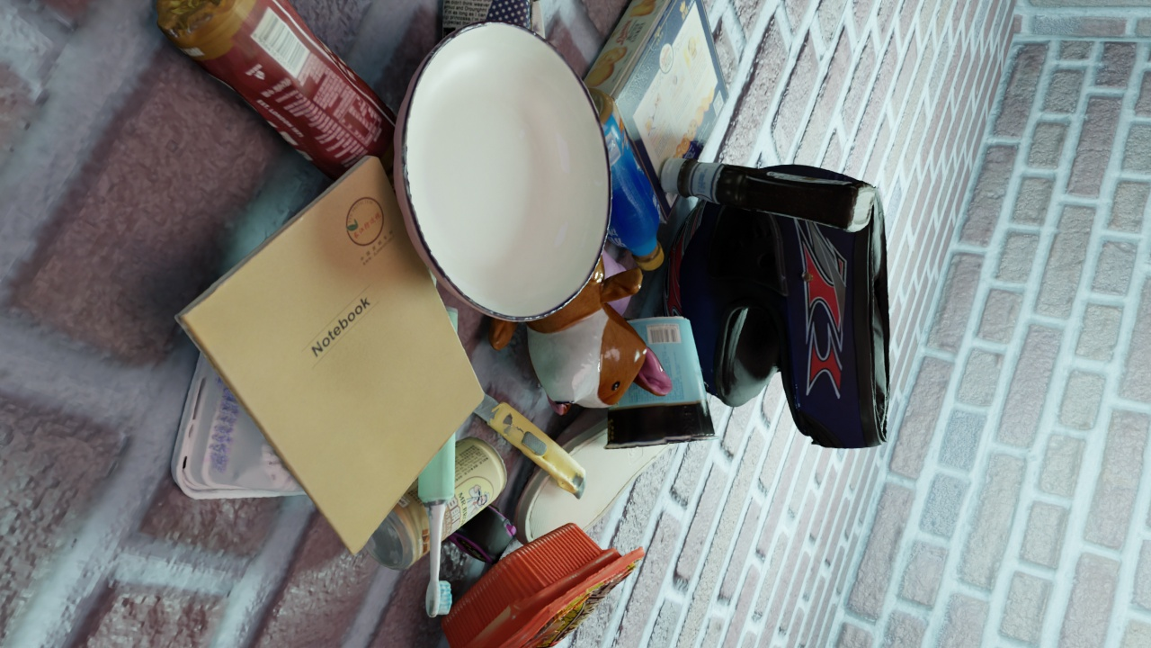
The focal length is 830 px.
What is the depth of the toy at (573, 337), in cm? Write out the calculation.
Edges: (489, 329), (639, 288)
Actual size: about 13.1 cm
Size in pixels = sqrt((639 - 489)^2 + (329 - 288)^2) = 156 px
Depth = focal length * actual size / size in pixels = 830 * 13.1 / 156 = 69.7 cm
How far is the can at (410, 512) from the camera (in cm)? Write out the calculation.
Edges: (378, 563), (496, 451)
Actual size: about 12.7 cm
Size in pixels = sqrt((496 - 378)^2 + (563 - 451)^2) = 163 px
Depth = focal length * actual size / size in pixels = 830 * 12.7 / 163 = 64.7 cm
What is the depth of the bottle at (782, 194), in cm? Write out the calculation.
Edges: (662, 168), (873, 210)
Actual size: about 20.2 cm
Size in pixels = sqrt((873 - 662)^2 + (210 - 168)^2) = 215 px
Depth = focal length * actual size / size in pixels = 830 * 20.2 / 215 = 78.0 cm
